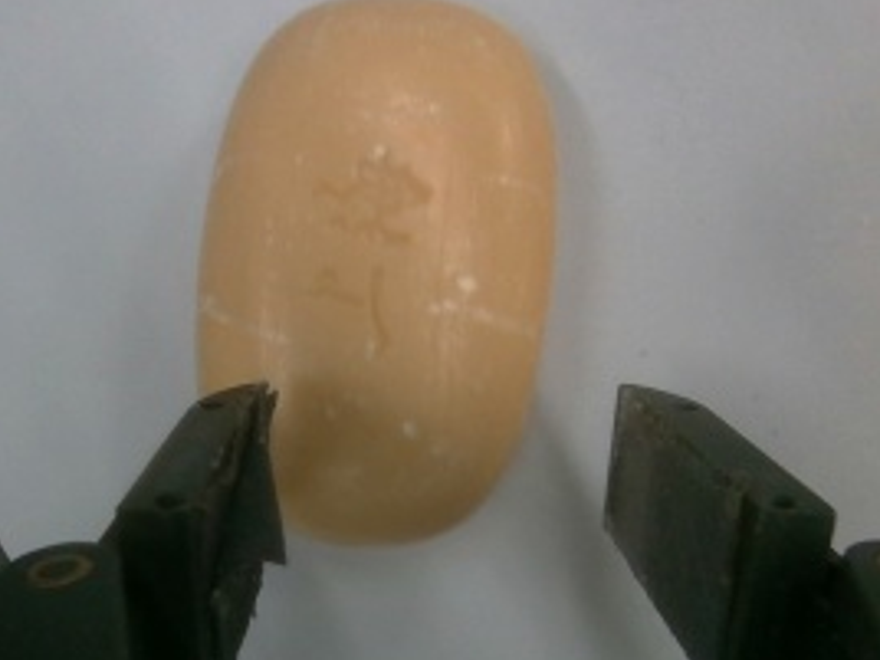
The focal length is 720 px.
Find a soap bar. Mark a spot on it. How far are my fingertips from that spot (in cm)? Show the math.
Where the fingertips would meet: pixel (432, 428), depth ≈ 11.2 cm
Soap bar: pixel (382, 264), depth ≈ 11.1 cm
Forward = object depth − fingertip depth = 11.1 − 11.2 = -0.1 cm
Right of the fingertips ≈ -0.8 cm
Down from the fingertips ≈ -2.5 cm
Distance = √(forward² + right² + down²) = √((-0.1)² + (-0.8)² + (-2.5)²) = 2.6 cm
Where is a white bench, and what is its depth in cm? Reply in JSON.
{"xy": [812, 192], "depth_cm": 12.5}
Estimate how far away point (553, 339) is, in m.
0.131
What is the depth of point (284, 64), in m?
0.117
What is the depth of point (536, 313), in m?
0.113
